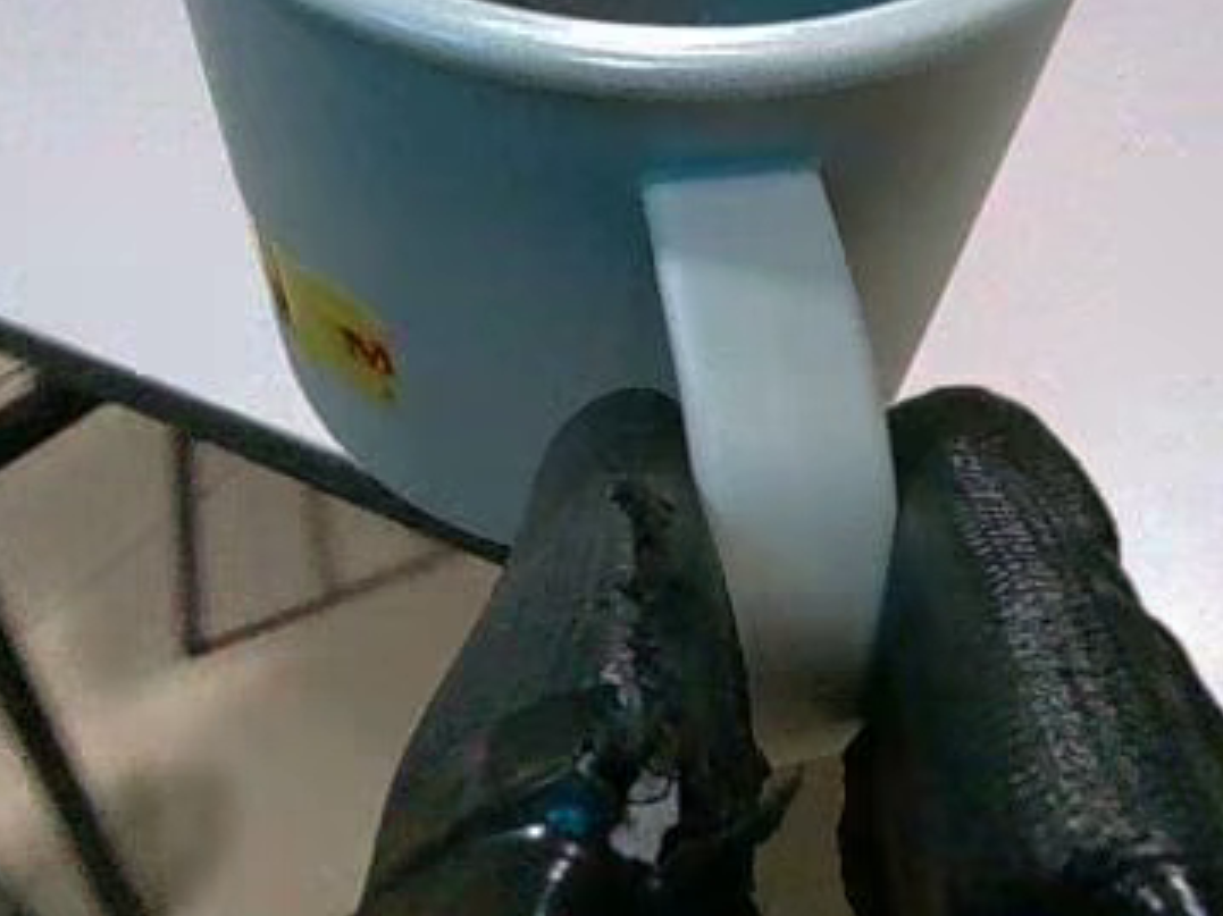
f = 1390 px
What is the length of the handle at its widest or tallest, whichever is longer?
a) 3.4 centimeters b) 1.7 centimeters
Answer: a
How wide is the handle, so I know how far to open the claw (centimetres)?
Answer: 1.1 centimeters
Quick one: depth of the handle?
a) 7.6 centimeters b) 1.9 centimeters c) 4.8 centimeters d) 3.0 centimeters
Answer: a
